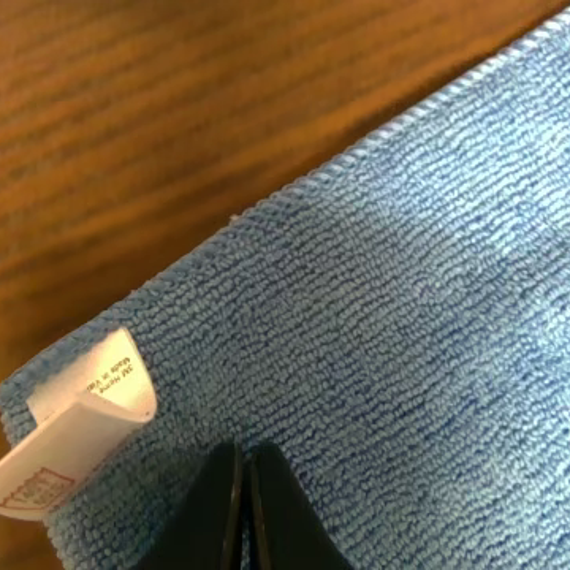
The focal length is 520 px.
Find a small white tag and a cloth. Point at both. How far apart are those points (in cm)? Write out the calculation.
Small white tag: pixel (92, 404), depth ≈ 8.9 cm
Cloth: pixel (455, 322), depth ≈ 10.1 cm
Offset across the image ≈ 6.9 cm
Depth offset = 10.1 − 8.9 = 1.2 cm
Total distance = √(offset across the image² + depth offset²) = √(6.9² + 1.2²) = 7.0 cm
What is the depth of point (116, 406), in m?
0.09
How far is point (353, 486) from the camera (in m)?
0.10
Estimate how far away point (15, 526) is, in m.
0.10
